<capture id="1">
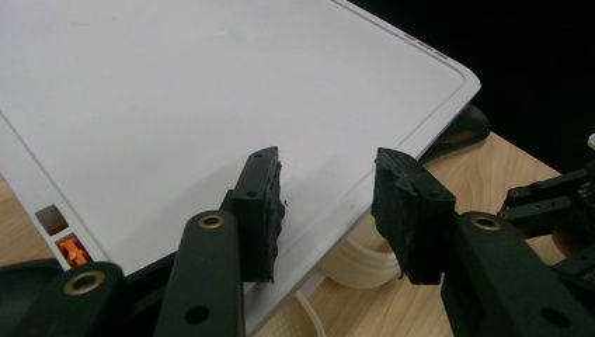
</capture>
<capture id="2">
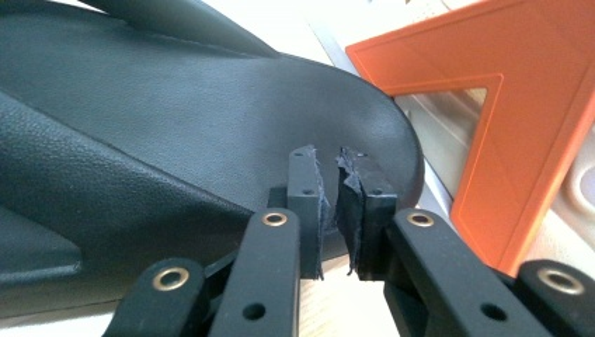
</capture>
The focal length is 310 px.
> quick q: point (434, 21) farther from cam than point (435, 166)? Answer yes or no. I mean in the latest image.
no
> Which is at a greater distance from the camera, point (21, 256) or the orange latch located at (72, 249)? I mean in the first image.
point (21, 256)
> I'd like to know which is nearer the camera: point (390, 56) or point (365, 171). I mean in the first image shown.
point (365, 171)
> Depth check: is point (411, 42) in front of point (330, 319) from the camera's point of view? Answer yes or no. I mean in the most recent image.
no
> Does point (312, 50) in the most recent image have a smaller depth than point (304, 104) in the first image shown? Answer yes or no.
no
